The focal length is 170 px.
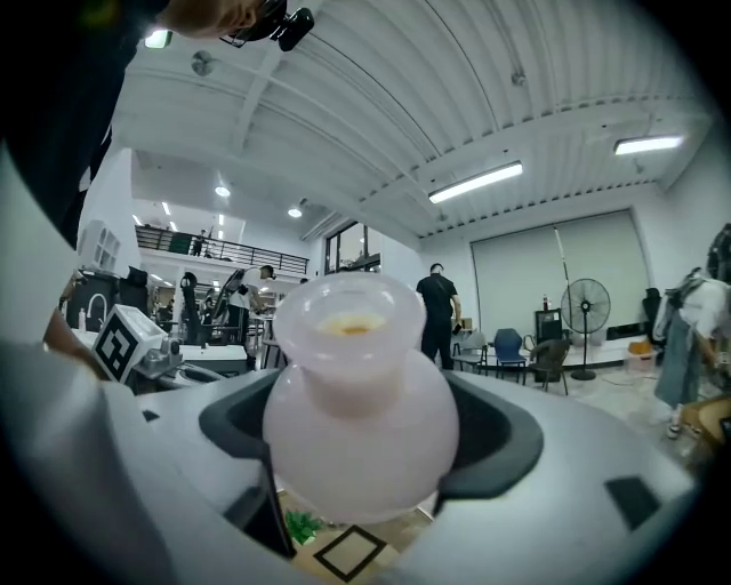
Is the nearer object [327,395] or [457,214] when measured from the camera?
[327,395]

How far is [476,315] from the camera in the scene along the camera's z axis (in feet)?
9.756

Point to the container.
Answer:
(359, 434)

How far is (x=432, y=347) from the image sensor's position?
2.043m

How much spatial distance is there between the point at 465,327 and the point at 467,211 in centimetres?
213.1

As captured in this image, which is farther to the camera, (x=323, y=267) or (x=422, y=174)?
(x=323, y=267)

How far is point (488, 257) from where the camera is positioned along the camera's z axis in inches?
117.55

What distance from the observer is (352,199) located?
2449mm

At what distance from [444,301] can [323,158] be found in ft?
7.501

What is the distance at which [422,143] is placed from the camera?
4.889 feet

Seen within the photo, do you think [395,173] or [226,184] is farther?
[226,184]

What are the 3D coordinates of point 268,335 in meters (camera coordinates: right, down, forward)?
(-1.370, 0.650, 2.203)

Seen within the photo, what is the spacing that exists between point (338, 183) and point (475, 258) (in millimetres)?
2965

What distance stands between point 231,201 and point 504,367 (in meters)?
9.419

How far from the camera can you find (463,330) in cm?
257.6

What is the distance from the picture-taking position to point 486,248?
3.028m

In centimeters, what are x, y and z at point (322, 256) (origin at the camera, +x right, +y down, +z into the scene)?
(-184.8, -140.7, 714.8)

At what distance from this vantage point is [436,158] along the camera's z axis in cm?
164.7
